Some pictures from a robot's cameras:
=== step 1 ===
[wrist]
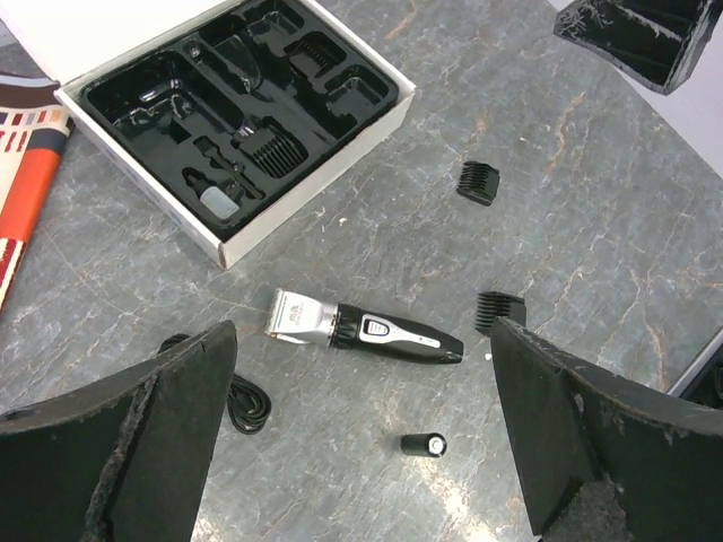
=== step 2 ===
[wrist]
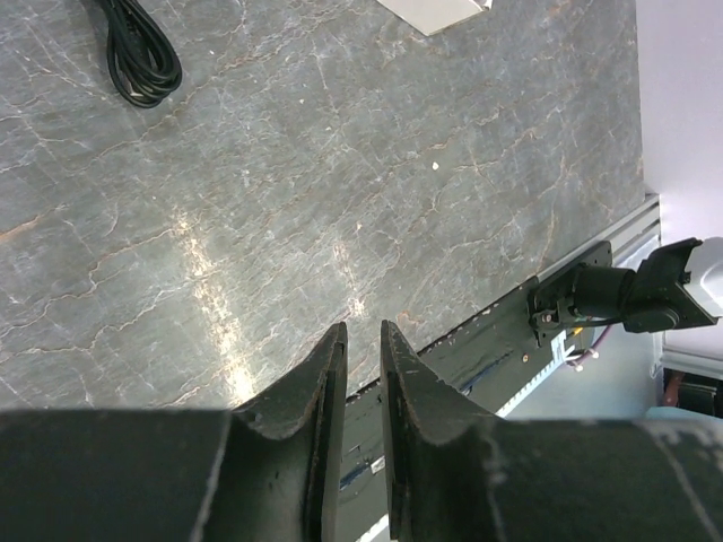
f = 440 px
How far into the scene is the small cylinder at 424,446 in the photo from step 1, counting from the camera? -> ~34.3 cm
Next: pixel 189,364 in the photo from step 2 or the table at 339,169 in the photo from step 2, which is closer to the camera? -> pixel 189,364 in the photo from step 2
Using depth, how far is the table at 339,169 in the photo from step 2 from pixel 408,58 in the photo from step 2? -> ~11.6 cm
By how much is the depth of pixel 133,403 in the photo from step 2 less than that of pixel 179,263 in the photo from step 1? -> 16.7 cm
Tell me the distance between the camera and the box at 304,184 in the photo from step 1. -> ~41.6 cm
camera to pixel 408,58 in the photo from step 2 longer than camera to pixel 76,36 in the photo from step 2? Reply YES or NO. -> YES
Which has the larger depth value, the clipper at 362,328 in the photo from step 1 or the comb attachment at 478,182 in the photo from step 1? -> the comb attachment
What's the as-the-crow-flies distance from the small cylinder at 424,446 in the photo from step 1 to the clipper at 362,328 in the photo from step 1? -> ~10.8 cm
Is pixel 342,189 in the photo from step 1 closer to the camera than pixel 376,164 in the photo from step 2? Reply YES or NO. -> NO
